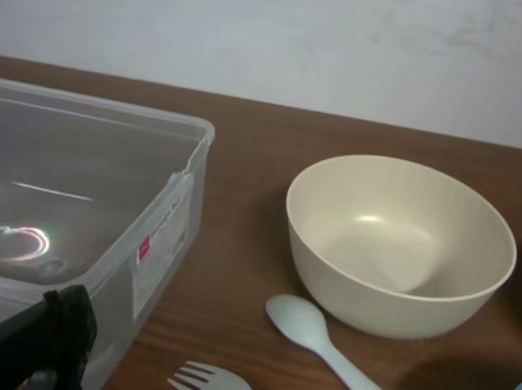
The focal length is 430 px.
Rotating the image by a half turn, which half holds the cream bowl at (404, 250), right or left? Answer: left
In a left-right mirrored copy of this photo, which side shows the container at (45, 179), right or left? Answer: right
